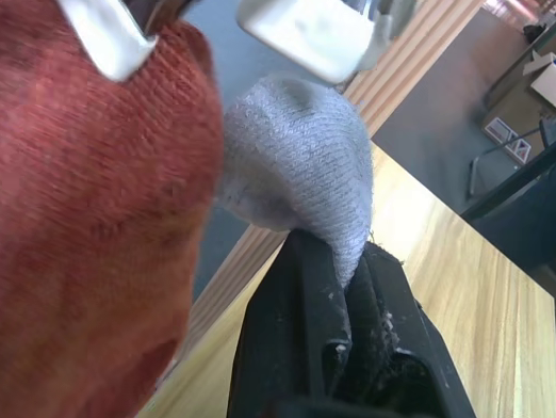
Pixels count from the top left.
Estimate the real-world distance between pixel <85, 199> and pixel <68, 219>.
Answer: 0.4 centimeters
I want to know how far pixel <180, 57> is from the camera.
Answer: 6.3 centimeters
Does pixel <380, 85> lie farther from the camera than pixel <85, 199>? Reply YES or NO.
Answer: YES
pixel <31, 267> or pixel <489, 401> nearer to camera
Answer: pixel <31, 267>
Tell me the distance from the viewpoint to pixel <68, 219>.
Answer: 6.3 centimeters
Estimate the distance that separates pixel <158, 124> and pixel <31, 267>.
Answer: 2.9 centimeters
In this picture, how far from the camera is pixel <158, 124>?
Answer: 6.3 centimeters
